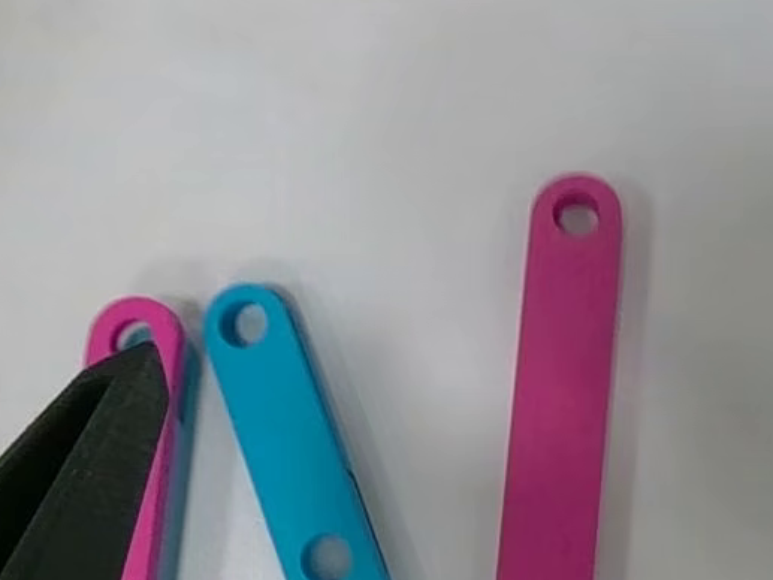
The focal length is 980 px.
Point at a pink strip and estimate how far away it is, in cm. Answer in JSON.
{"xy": [571, 272], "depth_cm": 18.8}
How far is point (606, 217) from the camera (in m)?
0.189
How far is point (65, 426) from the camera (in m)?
0.107
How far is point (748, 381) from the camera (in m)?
0.185
